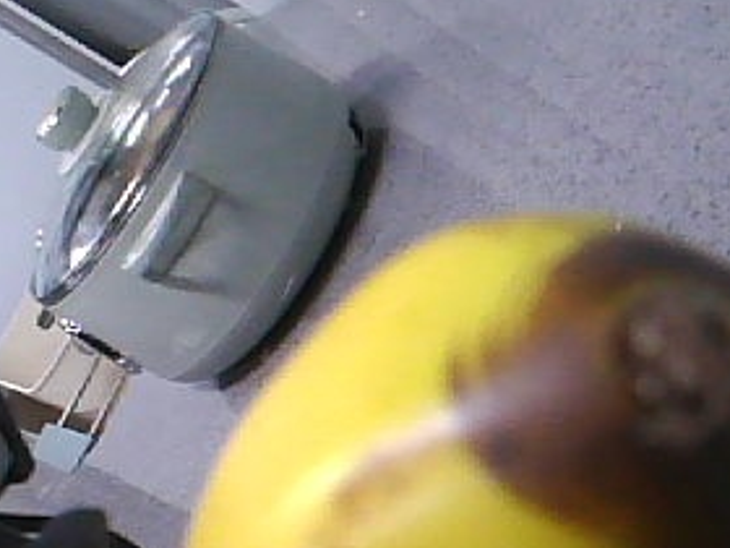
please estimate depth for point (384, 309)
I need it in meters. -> 0.07 meters
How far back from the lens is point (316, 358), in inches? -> 3 inches
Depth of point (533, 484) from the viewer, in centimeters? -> 6 centimeters
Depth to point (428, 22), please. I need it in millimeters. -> 915 millimeters
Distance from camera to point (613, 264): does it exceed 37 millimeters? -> yes
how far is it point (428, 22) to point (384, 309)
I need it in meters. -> 0.86 meters
